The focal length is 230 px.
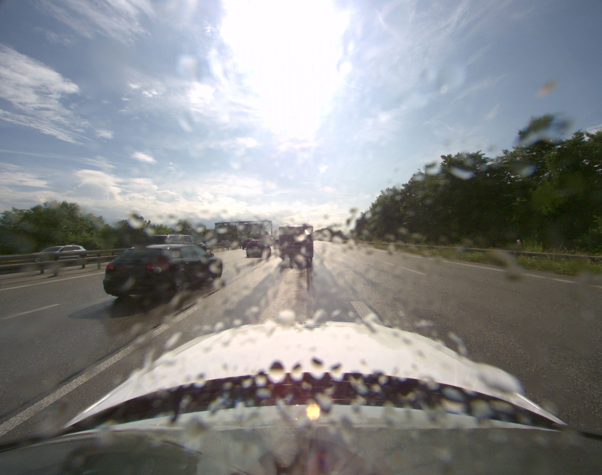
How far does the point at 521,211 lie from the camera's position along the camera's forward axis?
53.6 feet

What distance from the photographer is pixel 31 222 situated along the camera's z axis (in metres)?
31.2

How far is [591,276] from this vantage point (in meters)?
7.94

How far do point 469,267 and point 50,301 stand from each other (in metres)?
15.7

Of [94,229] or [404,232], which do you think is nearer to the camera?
[404,232]

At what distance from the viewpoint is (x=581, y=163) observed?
1713 centimetres

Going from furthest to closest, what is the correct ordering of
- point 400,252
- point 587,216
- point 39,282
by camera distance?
point 400,252
point 587,216
point 39,282

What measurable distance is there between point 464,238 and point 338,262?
12.4 m

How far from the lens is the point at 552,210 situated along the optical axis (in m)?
12.7

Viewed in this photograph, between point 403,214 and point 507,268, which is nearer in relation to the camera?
point 507,268

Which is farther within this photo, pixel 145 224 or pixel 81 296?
pixel 145 224

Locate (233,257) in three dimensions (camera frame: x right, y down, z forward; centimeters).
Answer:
(-613, 181, 1915)

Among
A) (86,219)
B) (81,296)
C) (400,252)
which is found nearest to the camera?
(81,296)

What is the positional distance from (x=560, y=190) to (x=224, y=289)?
18.4m

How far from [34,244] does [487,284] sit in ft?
159

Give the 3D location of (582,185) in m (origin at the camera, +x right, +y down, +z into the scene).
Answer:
(15.65, -2.83, 12.70)

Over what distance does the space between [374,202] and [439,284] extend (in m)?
37.3

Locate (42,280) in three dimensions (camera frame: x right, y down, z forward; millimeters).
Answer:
(-10719, 1767, 9194)

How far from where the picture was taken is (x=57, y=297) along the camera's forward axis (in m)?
6.12

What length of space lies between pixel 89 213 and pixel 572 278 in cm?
7349

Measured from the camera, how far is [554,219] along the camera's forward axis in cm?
1327

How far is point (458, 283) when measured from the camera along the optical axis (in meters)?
7.18

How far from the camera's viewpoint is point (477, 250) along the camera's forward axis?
14.1m
